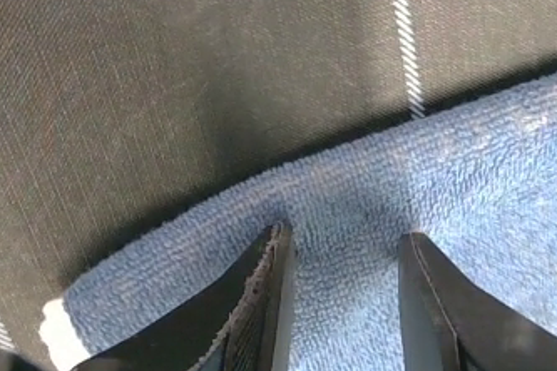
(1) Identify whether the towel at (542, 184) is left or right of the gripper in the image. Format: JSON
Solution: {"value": "right"}
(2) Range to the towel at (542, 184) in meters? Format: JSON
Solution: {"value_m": 0.160}
